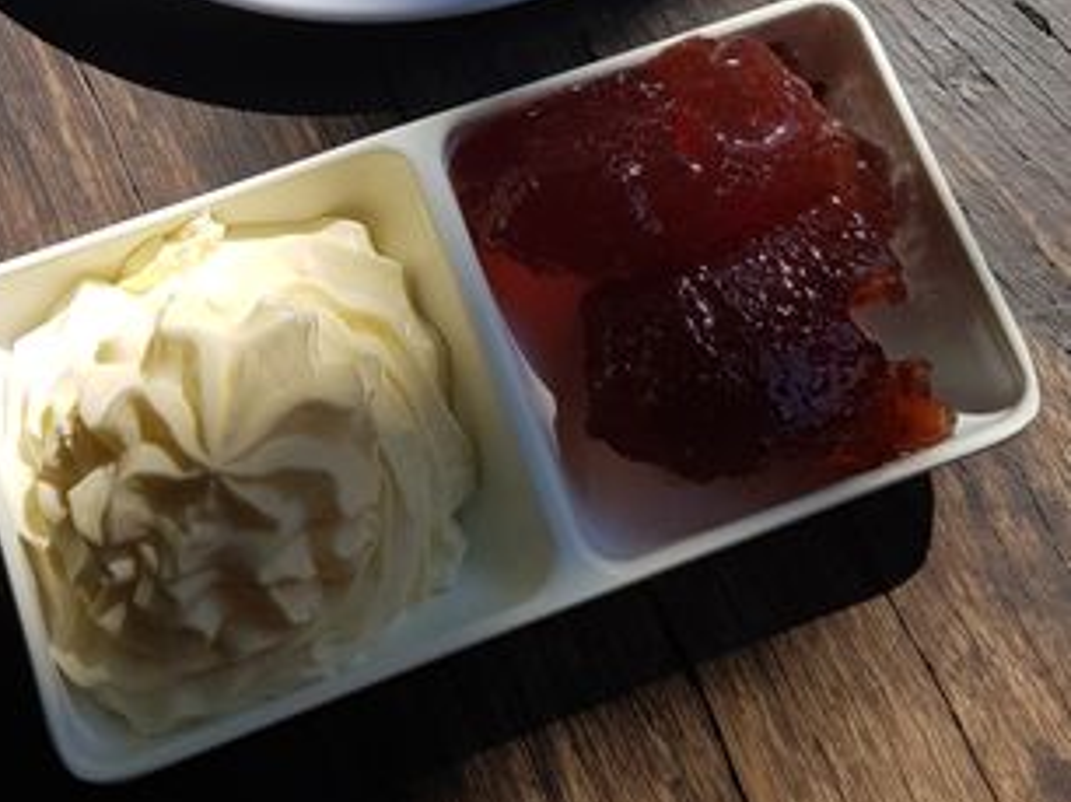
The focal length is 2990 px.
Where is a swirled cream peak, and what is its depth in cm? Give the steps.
Location: (232, 464)
Opposite edges: (124, 716), (344, 218)
Apparent size = sqrt((344 - 124)**2 + (716 - 218)**2) = 544 px
True size ~ 7.3 cm
Depth = focal length * true size / apparent size = 2990 * 7.3 / 544 = 40.1 cm
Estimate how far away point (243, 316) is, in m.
0.409
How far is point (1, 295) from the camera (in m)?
0.416
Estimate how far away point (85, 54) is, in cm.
45.3
